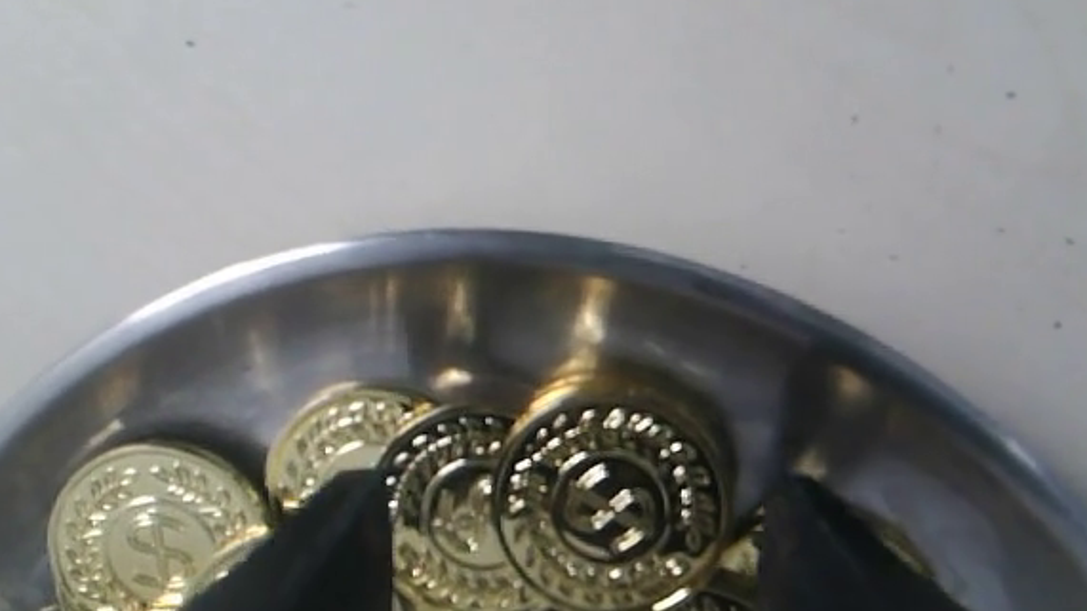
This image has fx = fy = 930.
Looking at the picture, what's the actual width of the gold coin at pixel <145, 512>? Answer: About 2.3cm
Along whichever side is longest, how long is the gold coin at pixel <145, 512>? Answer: About 3.2cm
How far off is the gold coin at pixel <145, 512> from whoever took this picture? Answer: About 14.0cm
